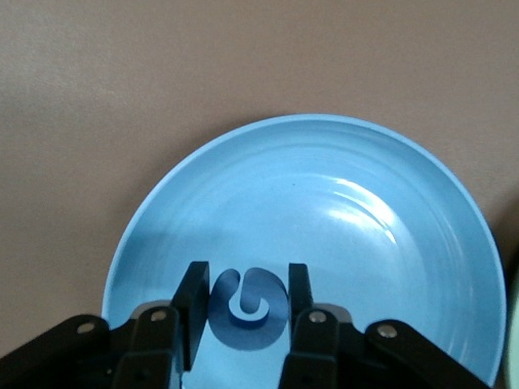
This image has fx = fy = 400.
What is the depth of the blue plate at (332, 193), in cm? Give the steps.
True span ≈ 18.6 cm
Edges: (115, 255), (495, 247)
Span in pixels = √((495 - 115)² + (255 - 247)²) = 380 px
Distance from the camera = focal length · true span / span in pixels = 400 · 18.6 / 380 = 19.6 cm
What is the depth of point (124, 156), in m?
0.208
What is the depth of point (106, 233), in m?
0.206
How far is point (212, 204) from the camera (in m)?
0.204
